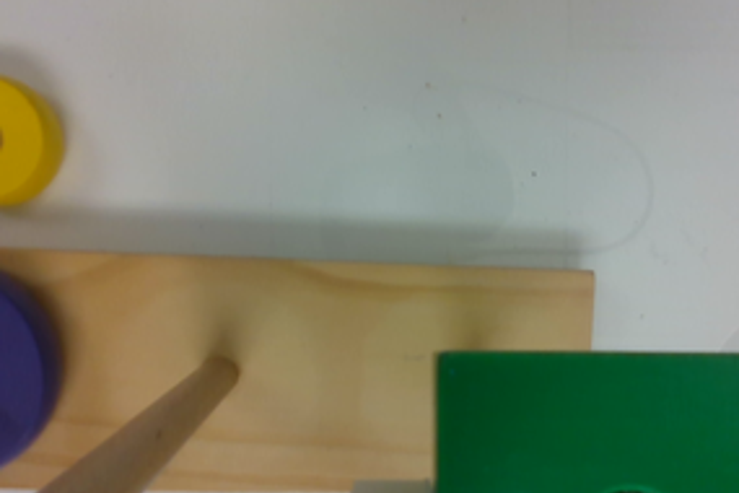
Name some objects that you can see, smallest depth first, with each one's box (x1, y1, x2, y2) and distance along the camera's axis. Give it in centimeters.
- blue round block: [0, 272, 60, 464]; 27.0 cm
- yellow round block: [0, 78, 65, 208]; 28.7 cm
- wooden peg board: [0, 249, 594, 490]; 29.3 cm

